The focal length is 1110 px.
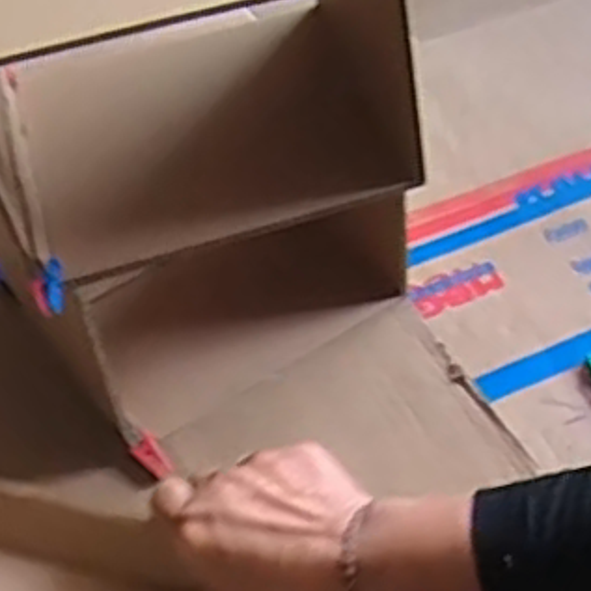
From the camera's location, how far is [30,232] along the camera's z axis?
783 millimetres

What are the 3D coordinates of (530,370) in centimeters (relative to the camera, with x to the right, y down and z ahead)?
(20.2, 6.4, 94.1)

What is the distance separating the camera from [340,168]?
89.3cm

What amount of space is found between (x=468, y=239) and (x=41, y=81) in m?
0.418

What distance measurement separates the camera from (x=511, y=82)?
1.143 metres

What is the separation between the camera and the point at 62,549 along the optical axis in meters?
0.547

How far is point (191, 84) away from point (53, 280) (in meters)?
0.204

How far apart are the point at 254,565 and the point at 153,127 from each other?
51.7 centimetres

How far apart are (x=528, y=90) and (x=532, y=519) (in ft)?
2.602

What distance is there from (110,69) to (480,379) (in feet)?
1.290

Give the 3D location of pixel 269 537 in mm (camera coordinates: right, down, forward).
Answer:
(-11, 104, 474)

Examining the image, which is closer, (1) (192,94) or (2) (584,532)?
(2) (584,532)

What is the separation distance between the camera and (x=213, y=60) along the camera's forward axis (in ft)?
2.868

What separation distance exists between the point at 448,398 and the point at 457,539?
1.604ft

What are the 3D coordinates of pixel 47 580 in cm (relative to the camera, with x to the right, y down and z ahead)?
(-11.6, 13.3, 52.2)

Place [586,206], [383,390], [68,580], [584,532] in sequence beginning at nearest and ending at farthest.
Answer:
[584,532]
[68,580]
[383,390]
[586,206]

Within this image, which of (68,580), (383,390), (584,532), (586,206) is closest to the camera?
(584,532)

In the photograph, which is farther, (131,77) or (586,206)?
(586,206)

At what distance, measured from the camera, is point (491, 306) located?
99.2cm

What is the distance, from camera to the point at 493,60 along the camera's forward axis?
1.139 meters

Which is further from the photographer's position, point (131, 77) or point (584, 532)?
point (131, 77)

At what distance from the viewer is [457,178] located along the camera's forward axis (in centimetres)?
111.3

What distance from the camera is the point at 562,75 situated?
3.838 ft
